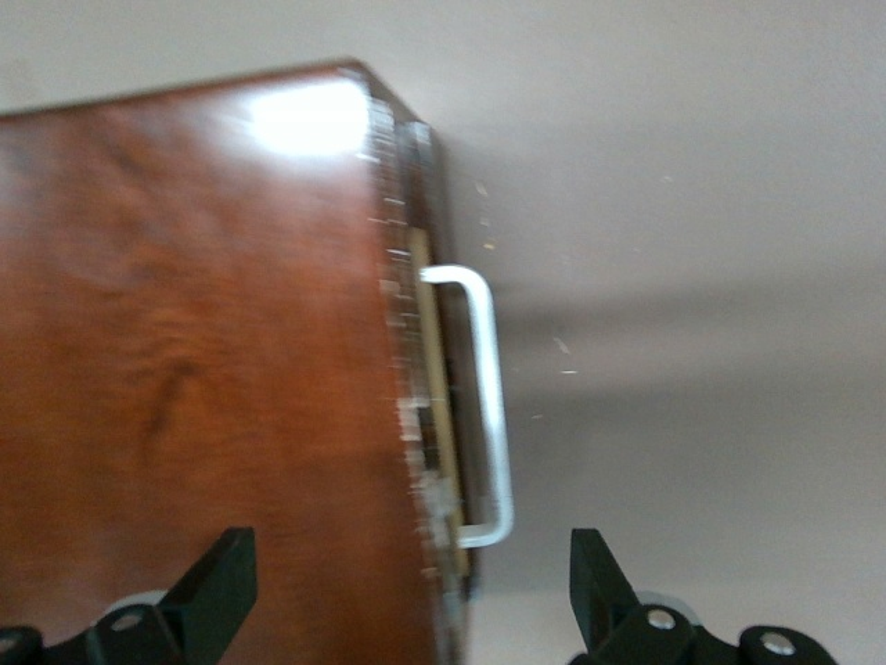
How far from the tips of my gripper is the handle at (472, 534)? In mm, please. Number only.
165

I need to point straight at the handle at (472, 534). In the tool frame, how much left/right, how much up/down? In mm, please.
25 right, 67 down

